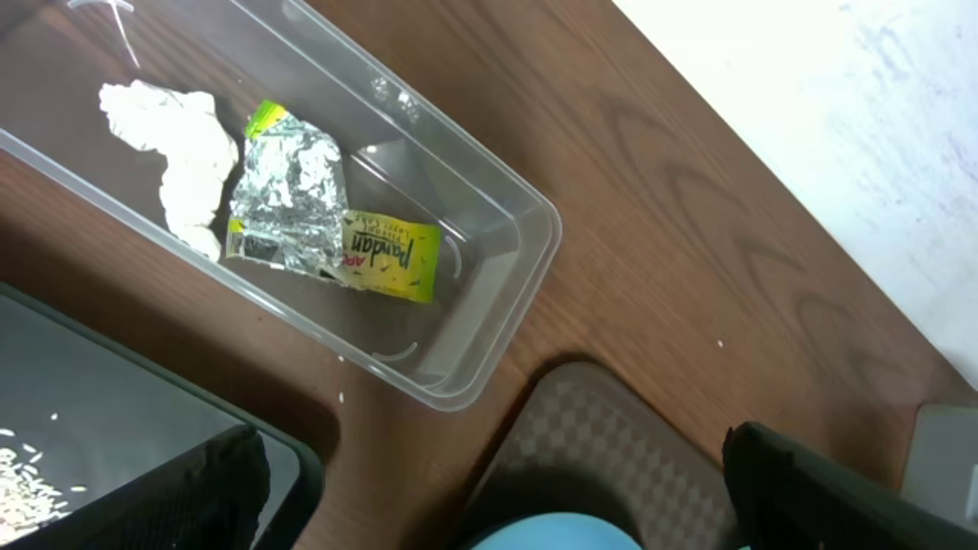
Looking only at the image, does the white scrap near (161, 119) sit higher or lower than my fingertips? Higher.
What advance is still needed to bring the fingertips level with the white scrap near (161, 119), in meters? 0.200 m.
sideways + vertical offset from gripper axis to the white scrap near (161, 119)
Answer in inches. 6.9 in to the left, 1.3 in up.
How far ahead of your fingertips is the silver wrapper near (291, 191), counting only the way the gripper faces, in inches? 8.3 in.
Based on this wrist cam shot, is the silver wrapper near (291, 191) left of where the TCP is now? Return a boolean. True
